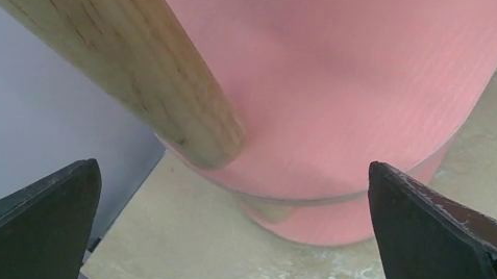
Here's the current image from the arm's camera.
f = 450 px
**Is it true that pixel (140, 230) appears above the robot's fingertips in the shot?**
no

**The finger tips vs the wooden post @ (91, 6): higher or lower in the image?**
lower

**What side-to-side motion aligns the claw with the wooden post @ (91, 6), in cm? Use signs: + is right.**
-2.7

